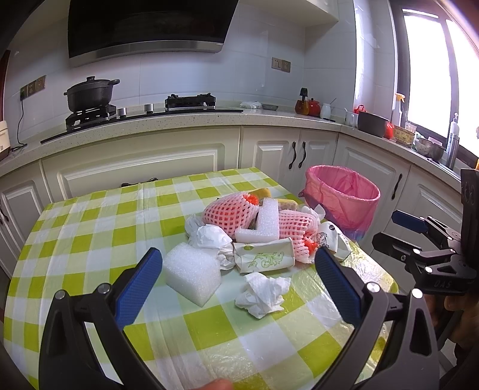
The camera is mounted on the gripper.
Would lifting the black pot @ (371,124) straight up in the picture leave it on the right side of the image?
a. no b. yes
b
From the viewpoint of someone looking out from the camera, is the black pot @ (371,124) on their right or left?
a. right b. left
a
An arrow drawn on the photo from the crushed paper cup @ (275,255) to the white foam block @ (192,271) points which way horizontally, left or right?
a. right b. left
b
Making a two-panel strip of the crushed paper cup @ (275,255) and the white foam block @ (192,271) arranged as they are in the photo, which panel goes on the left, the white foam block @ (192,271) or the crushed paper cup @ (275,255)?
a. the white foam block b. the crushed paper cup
a
